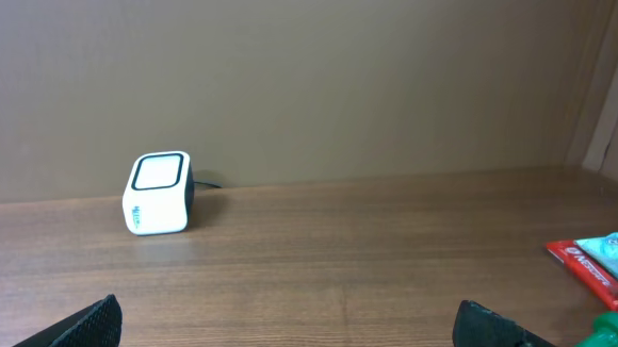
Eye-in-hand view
Prompt: Find the gripper displacement, left-right and up-down in the camera view, that aligns it with the green cap. Answer in a sentence.
Response: Lining up the fingers on the green cap means moving them 25.1 centimetres right and 15.4 centimetres down.

Prompt: would 20 centimetres of forward travel leave the gripper short of the green cap
Response: nope

